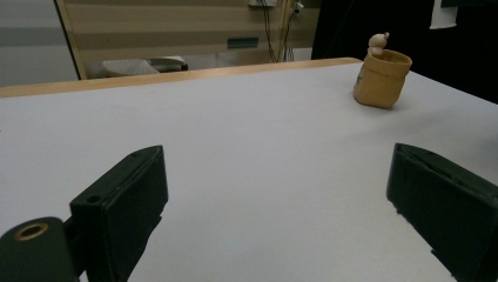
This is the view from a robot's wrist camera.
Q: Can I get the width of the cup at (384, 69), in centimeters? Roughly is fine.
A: about 6 centimeters
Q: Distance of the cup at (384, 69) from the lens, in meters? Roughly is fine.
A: about 0.38 meters
